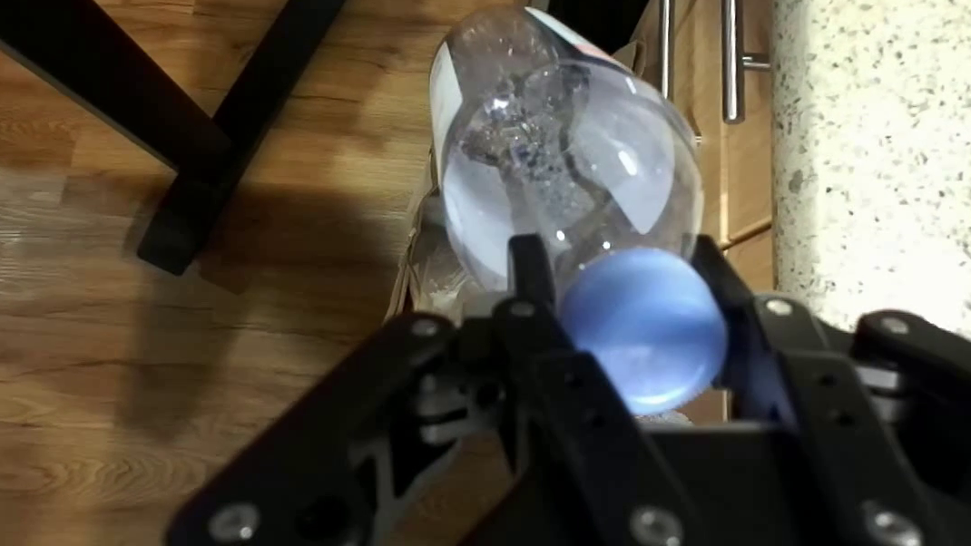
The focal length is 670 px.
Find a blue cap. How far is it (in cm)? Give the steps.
Pixel: (639, 313)
Opposite edges: (596, 261), (703, 389)
Apparent span = sqrt((703 - 596)^2 + (389 - 261)^2) = 167 px
True span ≈ 3.5 cm
Distance = focal length * true span / apparent span = 670 * 3.5 / 167 = 14.0 cm
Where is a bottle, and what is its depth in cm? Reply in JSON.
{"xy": [566, 163], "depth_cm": 17.8}
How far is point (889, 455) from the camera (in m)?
0.081
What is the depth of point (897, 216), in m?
0.268
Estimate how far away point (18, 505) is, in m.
0.992
